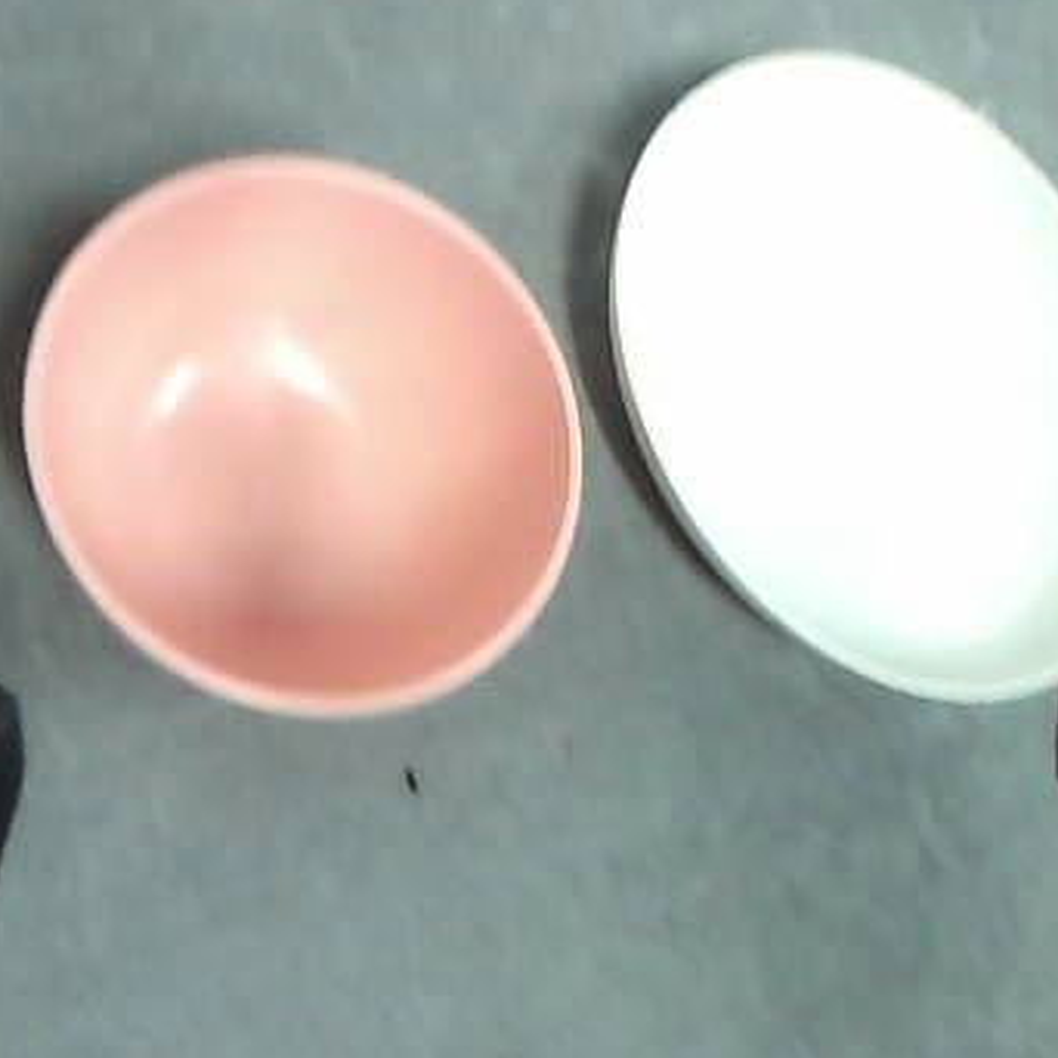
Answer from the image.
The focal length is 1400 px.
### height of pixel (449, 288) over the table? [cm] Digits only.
4.3

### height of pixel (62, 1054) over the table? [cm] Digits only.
0.0

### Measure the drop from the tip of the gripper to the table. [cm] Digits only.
21.4

